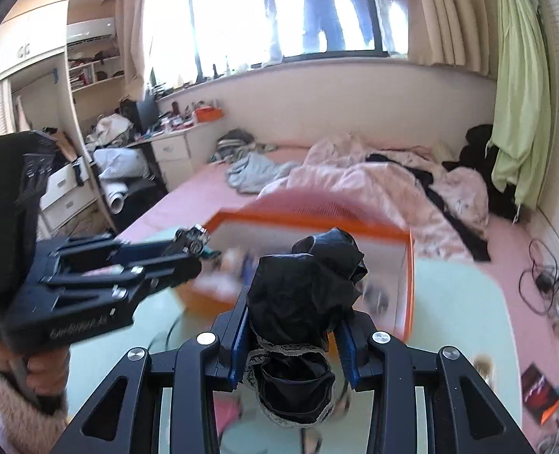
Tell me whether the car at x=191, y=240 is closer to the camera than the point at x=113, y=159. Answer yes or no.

yes

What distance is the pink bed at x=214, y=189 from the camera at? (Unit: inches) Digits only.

47.0

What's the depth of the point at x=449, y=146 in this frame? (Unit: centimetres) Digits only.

104.4

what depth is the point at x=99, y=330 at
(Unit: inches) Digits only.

3.0

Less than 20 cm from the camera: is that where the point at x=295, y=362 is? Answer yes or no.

yes

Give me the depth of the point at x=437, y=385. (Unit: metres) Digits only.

0.053

